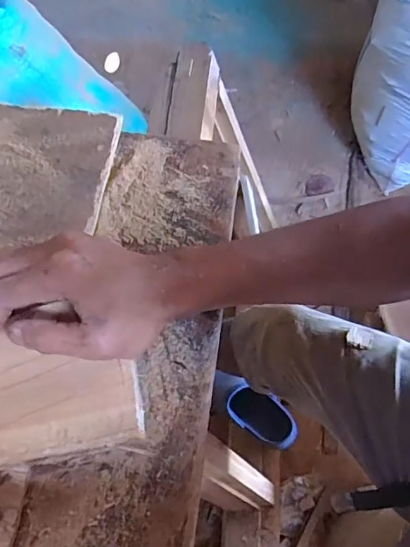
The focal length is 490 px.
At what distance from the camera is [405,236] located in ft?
1.244

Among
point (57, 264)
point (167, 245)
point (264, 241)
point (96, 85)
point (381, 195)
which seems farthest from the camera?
point (381, 195)

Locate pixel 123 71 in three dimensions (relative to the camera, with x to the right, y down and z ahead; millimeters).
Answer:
(-292, -750, 1909)

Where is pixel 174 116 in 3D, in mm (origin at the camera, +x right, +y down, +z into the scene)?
(-51, -284, 921)

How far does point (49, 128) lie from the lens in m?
0.528

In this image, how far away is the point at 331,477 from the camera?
1.068 metres

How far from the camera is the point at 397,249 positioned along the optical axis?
37.7 centimetres

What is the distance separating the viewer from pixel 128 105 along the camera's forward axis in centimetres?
143.9

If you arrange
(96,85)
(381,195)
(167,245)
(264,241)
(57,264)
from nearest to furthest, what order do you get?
(57,264)
(264,241)
(167,245)
(96,85)
(381,195)

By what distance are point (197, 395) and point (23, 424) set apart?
0.124 meters

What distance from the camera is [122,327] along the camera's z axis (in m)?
0.338

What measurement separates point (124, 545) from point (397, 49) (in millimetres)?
1301

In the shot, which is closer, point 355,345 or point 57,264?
point 57,264

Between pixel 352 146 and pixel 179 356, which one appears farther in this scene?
pixel 352 146

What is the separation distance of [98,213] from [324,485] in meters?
0.874

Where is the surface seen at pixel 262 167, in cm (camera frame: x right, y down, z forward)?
(19.6, -34.4, 161.2)

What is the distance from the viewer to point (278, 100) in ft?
5.603

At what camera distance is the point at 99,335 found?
331 millimetres

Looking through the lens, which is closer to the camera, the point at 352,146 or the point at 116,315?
the point at 116,315

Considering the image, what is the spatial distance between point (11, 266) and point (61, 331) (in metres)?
0.064

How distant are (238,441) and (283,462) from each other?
4.59 inches

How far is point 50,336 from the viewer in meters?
0.335

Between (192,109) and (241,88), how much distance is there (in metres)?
0.875
